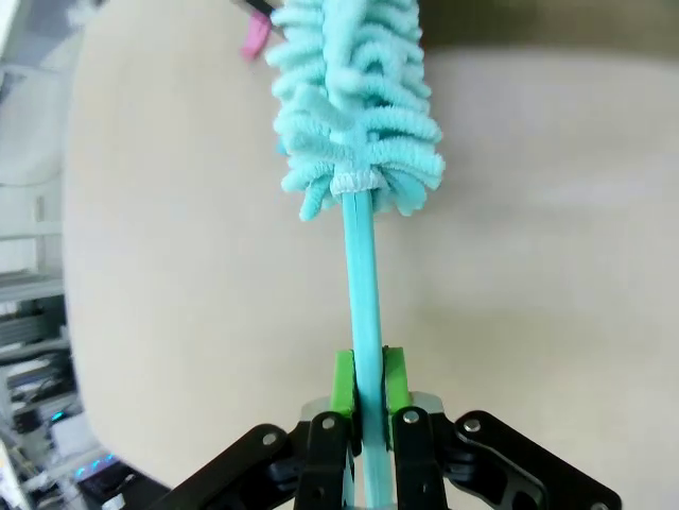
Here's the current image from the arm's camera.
Looking at the teal fluffy duster near (355, 96) and the spot at (87, 151), the camera sits closer to the teal fluffy duster near (355, 96).
The distance from the camera to the spot at (404, 239) comes out to 24 centimeters.
Measured from the camera, the spot at (414, 347) is 24 centimeters away.
Relative to the camera, the spot at (640, 412) sits at a depth of 19 centimeters.
The straight-line distance between the spot at (378, 313) and the teal fluffy duster near (355, 96) is 7 centimeters.
Relative to the camera, the spot at (623, 437) sits at a depth of 19 centimeters.
